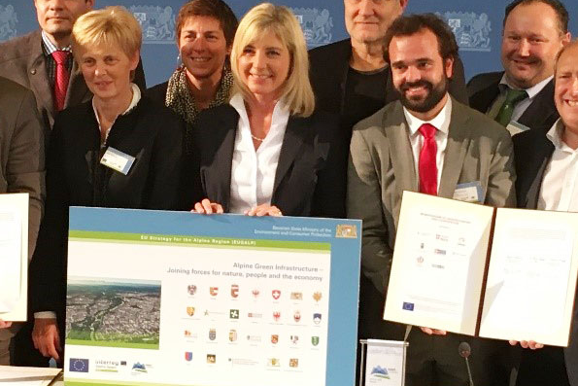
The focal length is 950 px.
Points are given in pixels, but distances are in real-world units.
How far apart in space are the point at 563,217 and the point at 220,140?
1235 millimetres

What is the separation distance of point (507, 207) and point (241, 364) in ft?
3.22

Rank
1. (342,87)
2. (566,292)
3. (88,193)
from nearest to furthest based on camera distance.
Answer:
(566,292)
(88,193)
(342,87)

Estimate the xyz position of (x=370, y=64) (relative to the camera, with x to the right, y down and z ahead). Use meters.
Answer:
(0.35, -0.55, 4.07)

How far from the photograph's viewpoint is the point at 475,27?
4625 millimetres

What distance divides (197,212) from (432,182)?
874mm

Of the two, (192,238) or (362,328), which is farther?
(362,328)

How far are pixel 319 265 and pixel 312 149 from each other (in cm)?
63

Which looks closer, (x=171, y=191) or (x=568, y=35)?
(x=171, y=191)

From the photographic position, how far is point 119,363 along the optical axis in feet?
9.58

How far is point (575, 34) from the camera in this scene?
457cm

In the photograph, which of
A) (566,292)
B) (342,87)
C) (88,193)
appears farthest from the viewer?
(342,87)

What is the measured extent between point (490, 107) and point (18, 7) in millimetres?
2363

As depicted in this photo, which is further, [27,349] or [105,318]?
[27,349]

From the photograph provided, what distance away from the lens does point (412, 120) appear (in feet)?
10.9

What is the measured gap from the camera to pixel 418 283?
292cm

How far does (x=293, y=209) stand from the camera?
3338 mm

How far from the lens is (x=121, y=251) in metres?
2.90

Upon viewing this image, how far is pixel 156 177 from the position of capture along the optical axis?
11.3 feet

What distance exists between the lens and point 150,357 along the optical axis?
2911mm

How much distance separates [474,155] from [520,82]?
2.94 feet

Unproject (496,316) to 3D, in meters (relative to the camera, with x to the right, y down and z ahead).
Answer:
(0.62, 0.37, 2.86)

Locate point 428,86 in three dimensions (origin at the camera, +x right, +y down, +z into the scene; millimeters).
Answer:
(481, -368, 3279)
